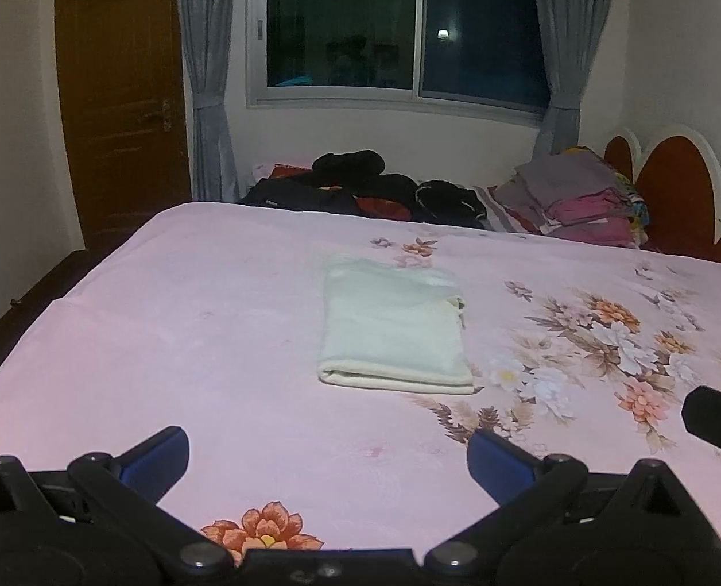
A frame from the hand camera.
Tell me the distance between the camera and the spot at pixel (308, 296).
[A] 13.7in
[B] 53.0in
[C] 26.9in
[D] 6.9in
[C] 26.9in

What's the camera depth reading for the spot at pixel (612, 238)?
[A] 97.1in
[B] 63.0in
[B] 63.0in

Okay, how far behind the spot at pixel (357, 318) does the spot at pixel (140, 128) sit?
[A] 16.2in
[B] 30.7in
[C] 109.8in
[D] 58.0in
[D] 58.0in

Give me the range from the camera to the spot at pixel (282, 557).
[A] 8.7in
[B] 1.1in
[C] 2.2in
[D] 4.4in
[C] 2.2in

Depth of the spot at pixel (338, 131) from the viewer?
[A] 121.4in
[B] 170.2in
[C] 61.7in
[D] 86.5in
[D] 86.5in

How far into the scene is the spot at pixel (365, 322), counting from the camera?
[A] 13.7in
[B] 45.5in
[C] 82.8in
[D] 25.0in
[D] 25.0in

